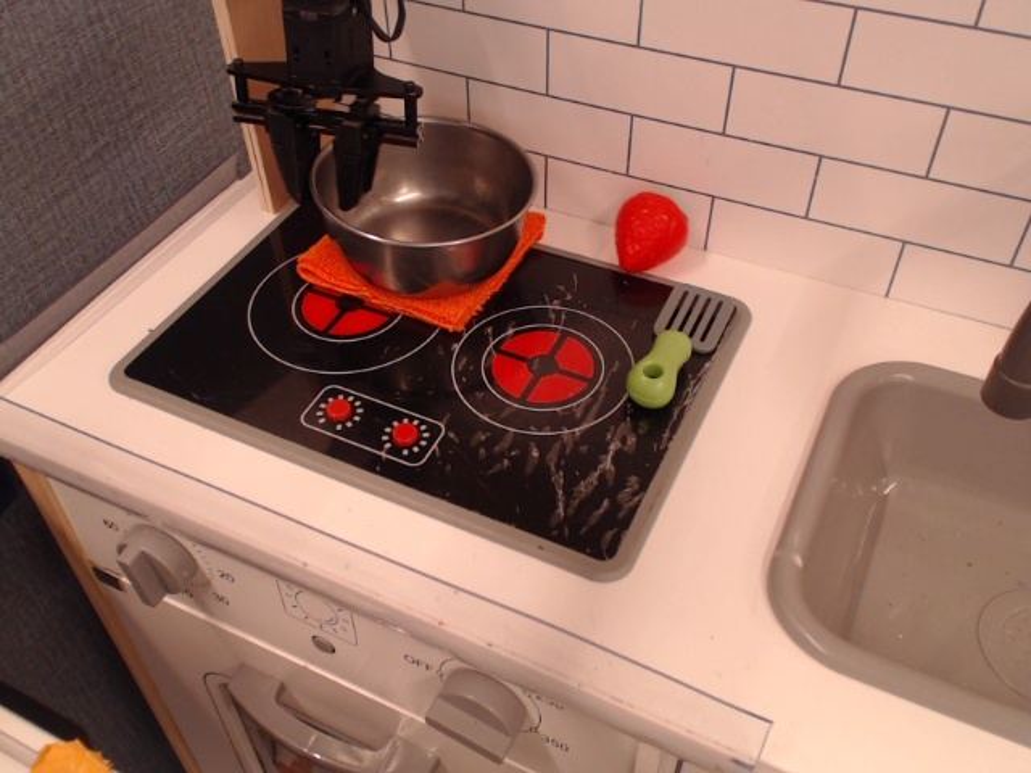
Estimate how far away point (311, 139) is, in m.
0.524
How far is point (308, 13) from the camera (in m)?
0.464
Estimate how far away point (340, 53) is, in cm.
47.5
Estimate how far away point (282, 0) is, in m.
0.457
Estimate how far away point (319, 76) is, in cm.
48.1
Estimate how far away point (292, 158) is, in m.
0.508
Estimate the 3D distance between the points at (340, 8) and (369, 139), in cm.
6.4
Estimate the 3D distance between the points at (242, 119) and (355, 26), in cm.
8.0
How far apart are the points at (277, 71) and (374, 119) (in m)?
0.055
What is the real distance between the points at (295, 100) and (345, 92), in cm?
3.7
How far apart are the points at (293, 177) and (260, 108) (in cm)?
3.8
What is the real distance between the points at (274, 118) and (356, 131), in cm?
4.5
